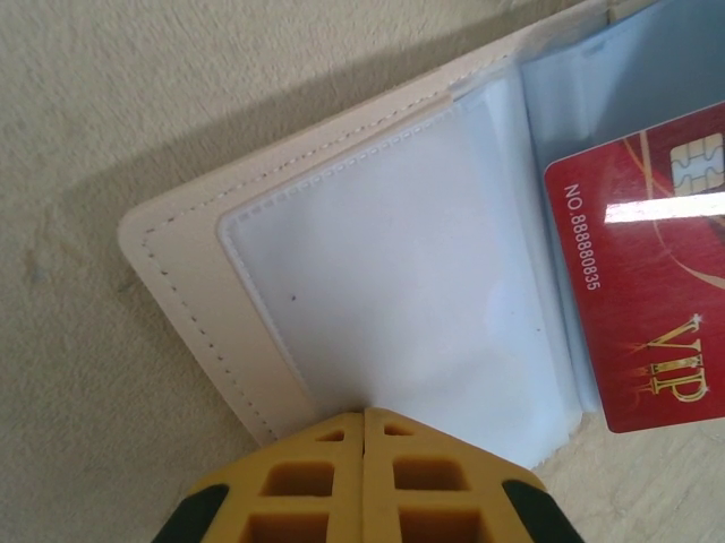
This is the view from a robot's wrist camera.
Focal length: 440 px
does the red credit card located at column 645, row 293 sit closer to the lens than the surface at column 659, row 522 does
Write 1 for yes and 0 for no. 1
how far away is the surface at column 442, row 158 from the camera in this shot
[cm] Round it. Roughly 8 cm
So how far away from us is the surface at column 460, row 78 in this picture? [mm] Roughly 81 mm
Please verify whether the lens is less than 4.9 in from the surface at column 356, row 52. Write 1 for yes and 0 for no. 1
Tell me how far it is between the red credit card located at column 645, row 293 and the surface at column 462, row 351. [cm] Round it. Roughly 4 cm
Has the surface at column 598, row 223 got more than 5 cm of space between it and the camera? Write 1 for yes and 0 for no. 1
